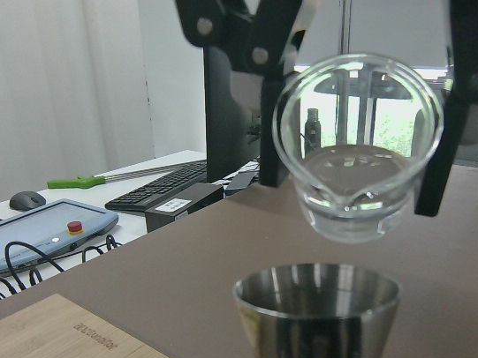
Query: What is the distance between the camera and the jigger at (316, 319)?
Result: Around 14.0 cm.
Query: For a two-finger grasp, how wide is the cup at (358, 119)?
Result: Best guess: 5.0 cm.
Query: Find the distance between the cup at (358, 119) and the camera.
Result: Estimated at 12.9 cm.
